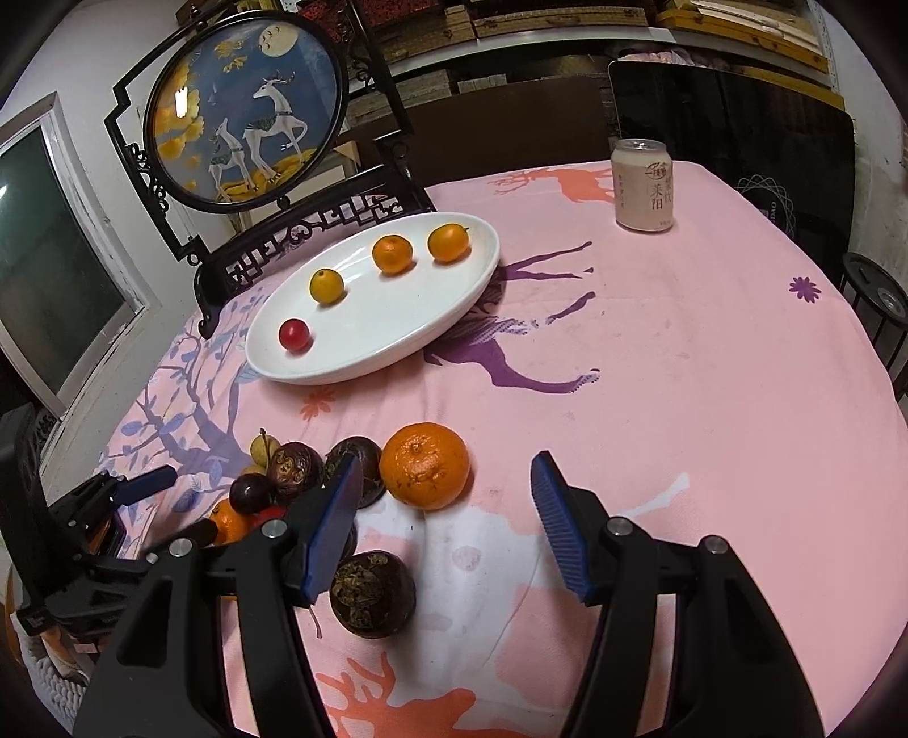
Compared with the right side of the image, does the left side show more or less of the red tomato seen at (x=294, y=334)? more
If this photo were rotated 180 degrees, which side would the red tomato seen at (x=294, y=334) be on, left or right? right
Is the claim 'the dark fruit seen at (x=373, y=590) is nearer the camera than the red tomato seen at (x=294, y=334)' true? yes
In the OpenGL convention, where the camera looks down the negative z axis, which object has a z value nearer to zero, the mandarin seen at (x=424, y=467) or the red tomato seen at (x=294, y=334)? the mandarin
